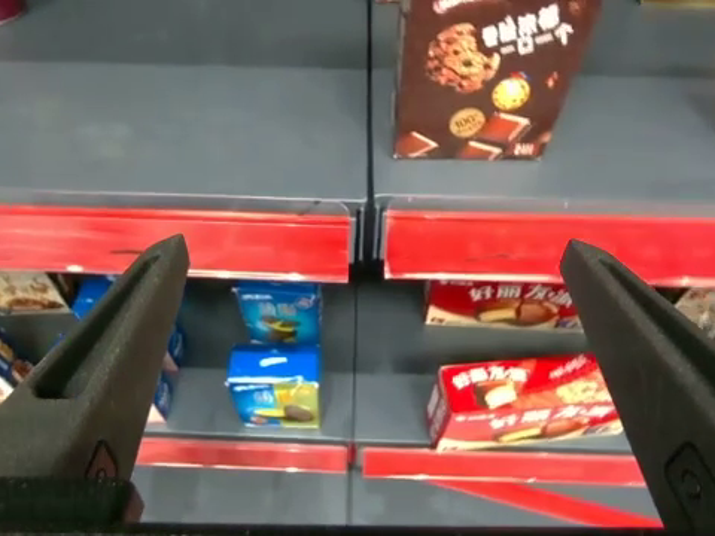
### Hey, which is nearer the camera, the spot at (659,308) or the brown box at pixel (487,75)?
the spot at (659,308)

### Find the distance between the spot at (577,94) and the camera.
~32 cm

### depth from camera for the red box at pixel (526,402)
~48 cm

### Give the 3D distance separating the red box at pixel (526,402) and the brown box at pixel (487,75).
~34 cm

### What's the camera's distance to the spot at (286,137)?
~29 cm

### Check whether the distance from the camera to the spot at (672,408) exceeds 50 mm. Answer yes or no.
yes

